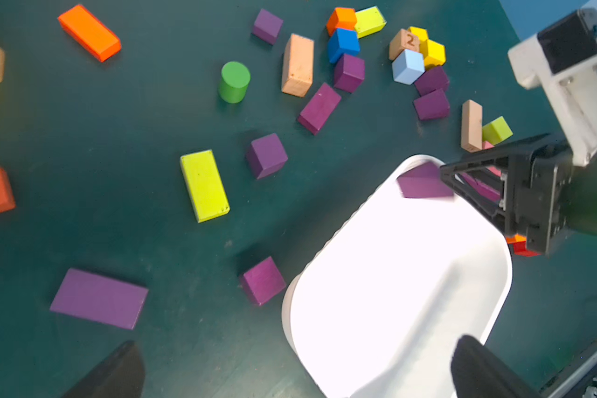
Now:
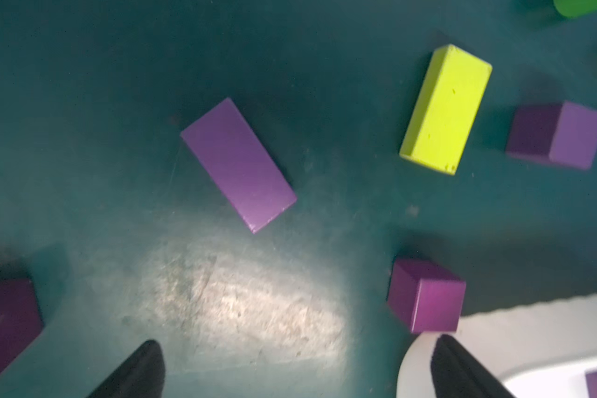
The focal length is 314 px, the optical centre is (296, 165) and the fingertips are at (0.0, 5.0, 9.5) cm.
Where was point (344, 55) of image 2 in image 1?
[130, 198]
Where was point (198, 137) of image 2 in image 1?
[63, 303]
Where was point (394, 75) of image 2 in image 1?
[167, 187]
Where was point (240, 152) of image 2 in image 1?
[95, 291]
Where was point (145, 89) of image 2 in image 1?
[13, 302]
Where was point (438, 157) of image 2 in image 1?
[215, 208]
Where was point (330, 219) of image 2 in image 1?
[183, 285]
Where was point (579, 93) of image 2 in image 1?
[273, 126]
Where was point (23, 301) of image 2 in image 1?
out of view
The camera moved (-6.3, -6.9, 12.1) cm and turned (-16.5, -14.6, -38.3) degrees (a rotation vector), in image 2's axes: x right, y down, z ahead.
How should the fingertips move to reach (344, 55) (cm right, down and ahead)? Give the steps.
Match in image 1: (130, 198)
Lens distortion: small
With the camera's turn undone = (130, 198) rotated by (16.5, 14.6, 38.3) degrees = (254, 32)
Parallax in x = 254 - 344 = -90 px
Pixels from centre = 254 - 296 = -42 px
Depth = (focal length × move right - pixels from centre × move ahead) / parallax = (314 × (-6.3) - (-42) × 12.1) / (-90) = (-1978.2 - (-508.2)) / (-90) = -1470 / (-90) = 16.3 cm
Right of the camera ≈ 2.5 cm
Down from the camera ≈ -5.3 cm
From the fingertips = (right, down, depth) - fingertips = (2.5, -5.3, 16.3) - (0.0, 5.0, 9.5) = (2.5, -10.3, 6.8) cm
Is that point where the fingertips would close? no
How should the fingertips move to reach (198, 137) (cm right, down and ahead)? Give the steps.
Match in image 1: (63, 303)
Lens distortion: small, but non-square pixels can throw off triangulation
Depth ≈ 15.2 cm
Right of the camera ≈ -4.8 cm
Down from the camera ≈ -1.2 cm
From the fingertips = (right, down, depth) - fingertips = (-4.8, -1.2, 15.2) - (0.0, 5.0, 9.5) = (-4.8, -6.2, 5.7) cm
Is that point where the fingertips would close? no
